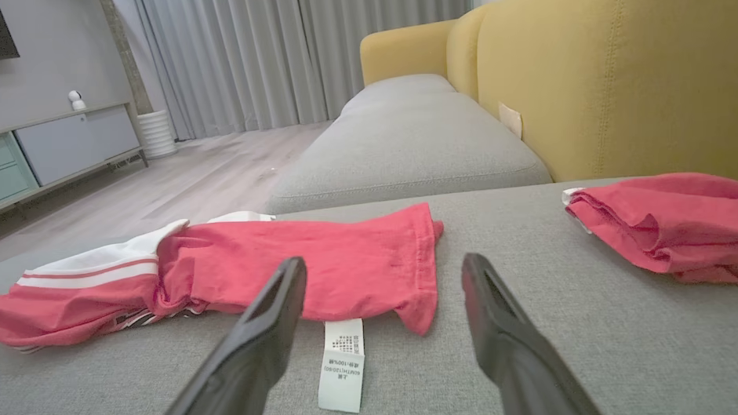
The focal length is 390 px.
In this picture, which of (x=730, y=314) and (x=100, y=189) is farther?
(x=100, y=189)

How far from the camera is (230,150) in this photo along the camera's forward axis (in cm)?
321.8

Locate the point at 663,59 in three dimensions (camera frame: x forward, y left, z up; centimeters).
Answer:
(53.1, -41.0, 20.7)

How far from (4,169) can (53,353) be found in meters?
2.383

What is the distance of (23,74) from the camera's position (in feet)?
8.423

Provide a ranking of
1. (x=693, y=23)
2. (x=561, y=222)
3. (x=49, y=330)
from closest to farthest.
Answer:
1. (x=49, y=330)
2. (x=561, y=222)
3. (x=693, y=23)

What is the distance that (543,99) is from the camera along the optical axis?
2.600 feet

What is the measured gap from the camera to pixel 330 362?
0.761 ft

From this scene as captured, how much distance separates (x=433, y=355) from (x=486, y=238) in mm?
153

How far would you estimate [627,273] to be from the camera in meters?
0.282

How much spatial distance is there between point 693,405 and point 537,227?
204 millimetres

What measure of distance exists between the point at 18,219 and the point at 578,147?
290.4 cm

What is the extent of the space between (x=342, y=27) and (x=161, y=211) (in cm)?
255.9

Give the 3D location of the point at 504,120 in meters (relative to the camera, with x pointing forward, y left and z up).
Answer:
(1.119, -0.391, 0.250)

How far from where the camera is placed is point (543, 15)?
0.777 meters

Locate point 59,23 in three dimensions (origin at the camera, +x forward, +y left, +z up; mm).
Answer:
(2871, 2254, 1343)

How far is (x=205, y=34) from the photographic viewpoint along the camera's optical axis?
12.495 feet

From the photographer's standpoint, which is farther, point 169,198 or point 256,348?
point 169,198

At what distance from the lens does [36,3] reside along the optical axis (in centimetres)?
269.8

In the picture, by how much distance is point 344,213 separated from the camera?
1.600ft

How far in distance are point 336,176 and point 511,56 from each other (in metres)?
0.620

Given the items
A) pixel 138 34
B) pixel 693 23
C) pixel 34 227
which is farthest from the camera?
pixel 138 34

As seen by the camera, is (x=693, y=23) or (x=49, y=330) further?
(x=693, y=23)
